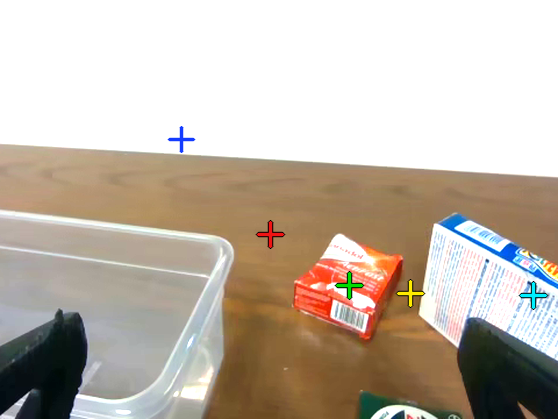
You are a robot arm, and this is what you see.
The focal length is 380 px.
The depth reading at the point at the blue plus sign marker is six hundred twenty millimetres.
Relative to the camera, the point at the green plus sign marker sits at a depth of three hundred ten millimetres.
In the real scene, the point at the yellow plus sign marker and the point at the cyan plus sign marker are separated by one hundred thirty-two millimetres, point to point.
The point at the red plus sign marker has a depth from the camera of four hundred thirty-seven millimetres.
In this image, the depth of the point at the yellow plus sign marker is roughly three hundred fifty-four millimetres.
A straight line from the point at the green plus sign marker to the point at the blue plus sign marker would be four hundred eighteen millimetres long.
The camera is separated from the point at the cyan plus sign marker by two hundred twenty-eight millimetres.
